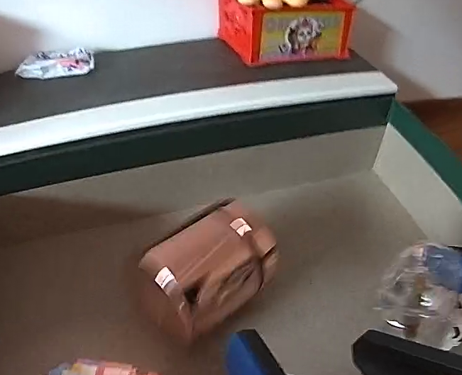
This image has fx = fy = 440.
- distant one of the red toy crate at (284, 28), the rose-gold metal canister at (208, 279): The red toy crate
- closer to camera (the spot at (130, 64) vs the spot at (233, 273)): The spot at (233, 273)
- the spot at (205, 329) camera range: 181 mm
